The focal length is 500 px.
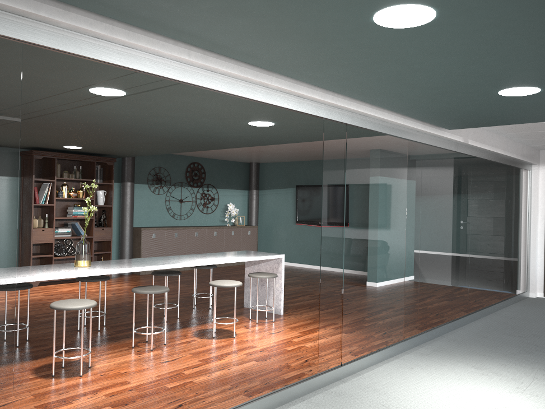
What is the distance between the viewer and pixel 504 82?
2.96 meters

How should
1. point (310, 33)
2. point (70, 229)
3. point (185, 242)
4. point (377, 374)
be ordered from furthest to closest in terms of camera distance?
point (185, 242)
point (70, 229)
point (377, 374)
point (310, 33)

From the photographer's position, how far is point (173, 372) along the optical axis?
372 centimetres

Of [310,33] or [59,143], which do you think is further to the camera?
[59,143]

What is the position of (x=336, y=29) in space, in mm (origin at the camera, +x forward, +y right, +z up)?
(2167, 279, 763)

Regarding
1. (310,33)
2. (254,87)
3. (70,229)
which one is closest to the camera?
(310,33)

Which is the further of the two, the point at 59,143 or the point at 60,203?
the point at 60,203

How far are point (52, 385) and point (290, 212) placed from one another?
753 cm

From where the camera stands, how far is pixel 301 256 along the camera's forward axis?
10.4 metres

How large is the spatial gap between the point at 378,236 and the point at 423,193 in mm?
892

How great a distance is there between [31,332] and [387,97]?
389 cm

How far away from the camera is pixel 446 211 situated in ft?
16.6

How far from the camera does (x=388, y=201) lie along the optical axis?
4.16 metres

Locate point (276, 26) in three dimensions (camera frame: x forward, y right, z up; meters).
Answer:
(2.15, 0.02, 0.77)

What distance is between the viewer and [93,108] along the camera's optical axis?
4139 millimetres

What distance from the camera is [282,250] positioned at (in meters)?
10.7

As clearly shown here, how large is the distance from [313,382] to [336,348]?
36cm

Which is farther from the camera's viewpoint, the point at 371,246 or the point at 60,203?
the point at 60,203

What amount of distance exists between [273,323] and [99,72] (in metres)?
3.29

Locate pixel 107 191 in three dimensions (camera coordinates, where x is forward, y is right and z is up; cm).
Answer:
(825, -273, 21)

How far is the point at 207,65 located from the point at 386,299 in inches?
100

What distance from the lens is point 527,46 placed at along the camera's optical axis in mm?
2309

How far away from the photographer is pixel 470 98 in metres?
3.43
